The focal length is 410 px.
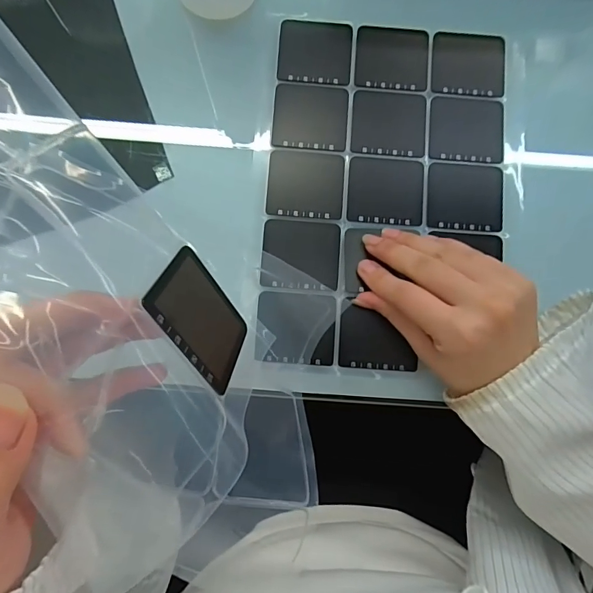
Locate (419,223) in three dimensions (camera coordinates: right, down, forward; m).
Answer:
(0.090, -0.054, 0.303)

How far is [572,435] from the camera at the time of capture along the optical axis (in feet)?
0.77

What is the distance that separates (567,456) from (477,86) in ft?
0.86

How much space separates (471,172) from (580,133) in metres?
0.34

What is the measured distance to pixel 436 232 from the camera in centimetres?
30.3

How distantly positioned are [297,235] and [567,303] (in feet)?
0.64

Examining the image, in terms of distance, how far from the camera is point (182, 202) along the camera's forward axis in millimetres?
307

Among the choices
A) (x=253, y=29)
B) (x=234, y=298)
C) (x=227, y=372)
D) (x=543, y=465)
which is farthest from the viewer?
(x=253, y=29)

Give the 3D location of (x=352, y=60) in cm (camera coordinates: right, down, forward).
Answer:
(4.3, -18.1, 31.7)

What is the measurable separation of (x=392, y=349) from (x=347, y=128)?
16.8 cm

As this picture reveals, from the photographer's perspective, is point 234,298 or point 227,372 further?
point 234,298

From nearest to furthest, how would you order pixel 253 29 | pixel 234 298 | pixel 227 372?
pixel 227 372 → pixel 234 298 → pixel 253 29

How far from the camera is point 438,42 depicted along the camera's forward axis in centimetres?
32.0

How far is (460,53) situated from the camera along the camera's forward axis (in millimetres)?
318

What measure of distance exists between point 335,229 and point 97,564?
0.24 metres

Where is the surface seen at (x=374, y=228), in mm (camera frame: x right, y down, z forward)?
(56, -49, 300)

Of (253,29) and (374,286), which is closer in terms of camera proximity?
(374,286)

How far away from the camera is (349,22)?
320 millimetres

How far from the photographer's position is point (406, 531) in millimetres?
341

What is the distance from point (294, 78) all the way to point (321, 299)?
0.17 meters

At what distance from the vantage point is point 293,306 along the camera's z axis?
0.967 ft

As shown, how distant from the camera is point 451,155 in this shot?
1.018 ft

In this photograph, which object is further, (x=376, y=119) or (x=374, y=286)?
(x=376, y=119)
